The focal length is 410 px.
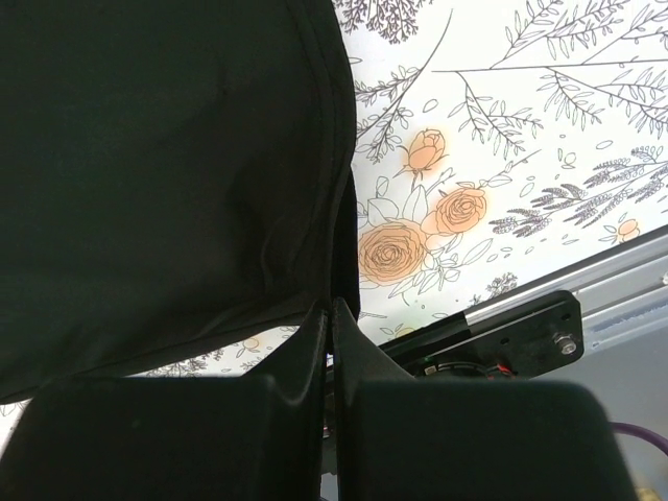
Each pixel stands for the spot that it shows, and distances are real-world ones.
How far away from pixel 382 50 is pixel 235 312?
143mm

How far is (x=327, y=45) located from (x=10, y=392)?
24.9cm

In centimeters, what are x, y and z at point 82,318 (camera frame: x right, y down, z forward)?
(-12.8, 3.3, 20.7)

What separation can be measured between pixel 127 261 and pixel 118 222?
0.021 m

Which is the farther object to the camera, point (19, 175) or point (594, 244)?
point (594, 244)

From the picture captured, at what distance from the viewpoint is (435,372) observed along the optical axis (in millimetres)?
253

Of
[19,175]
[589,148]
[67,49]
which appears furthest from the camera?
[589,148]

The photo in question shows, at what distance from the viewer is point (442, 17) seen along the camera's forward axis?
150 mm

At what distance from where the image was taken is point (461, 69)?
162mm

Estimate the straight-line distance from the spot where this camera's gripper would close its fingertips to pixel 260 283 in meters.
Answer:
0.071

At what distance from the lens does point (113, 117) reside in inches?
6.10

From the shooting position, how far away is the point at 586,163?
0.646 feet

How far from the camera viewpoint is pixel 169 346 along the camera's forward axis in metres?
0.226

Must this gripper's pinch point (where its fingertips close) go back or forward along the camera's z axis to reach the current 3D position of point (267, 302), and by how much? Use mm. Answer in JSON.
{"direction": "forward", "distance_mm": 66}

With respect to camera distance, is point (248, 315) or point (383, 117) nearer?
point (383, 117)

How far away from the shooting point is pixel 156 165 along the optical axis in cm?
16.9

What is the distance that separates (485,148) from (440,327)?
116 mm

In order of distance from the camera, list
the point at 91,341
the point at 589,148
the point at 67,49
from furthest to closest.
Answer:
the point at 91,341
the point at 589,148
the point at 67,49

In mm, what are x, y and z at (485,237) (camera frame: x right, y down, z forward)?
(80, -9, 216)

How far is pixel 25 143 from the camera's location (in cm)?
15.6

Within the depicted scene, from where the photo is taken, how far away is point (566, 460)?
0.030 m

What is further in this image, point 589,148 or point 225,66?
point 589,148

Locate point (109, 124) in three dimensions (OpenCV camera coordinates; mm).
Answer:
(-87, -50, 157)

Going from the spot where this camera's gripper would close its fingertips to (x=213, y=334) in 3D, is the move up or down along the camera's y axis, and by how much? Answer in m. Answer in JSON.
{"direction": "down", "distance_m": 0.025}

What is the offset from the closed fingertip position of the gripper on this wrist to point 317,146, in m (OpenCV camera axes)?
(-0.006, -0.065, 0.023)

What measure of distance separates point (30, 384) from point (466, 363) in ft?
0.833
